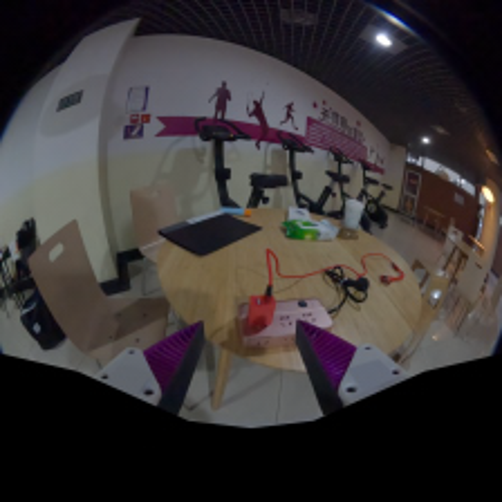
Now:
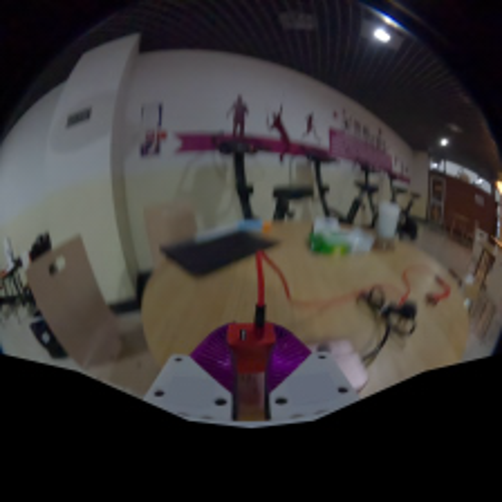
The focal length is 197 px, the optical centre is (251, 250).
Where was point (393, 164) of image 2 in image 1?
[368, 155]
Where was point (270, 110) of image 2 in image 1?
[251, 98]
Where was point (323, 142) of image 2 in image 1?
[300, 130]
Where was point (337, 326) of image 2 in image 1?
[309, 291]
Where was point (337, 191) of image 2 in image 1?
[309, 178]
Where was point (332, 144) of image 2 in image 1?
[309, 133]
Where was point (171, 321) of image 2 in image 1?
[189, 291]
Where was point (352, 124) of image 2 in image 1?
[331, 115]
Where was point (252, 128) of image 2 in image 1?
[232, 115]
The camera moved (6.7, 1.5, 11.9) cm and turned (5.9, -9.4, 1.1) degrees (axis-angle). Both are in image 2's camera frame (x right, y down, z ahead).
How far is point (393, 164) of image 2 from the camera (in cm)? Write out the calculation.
In image 1: (368, 155)
Lens distortion: too large to triangulate
Estimated depth ≈ 361.5 cm
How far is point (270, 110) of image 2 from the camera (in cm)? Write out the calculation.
In image 1: (251, 98)
Lens distortion: too large to triangulate
Estimated depth ≈ 192.3 cm
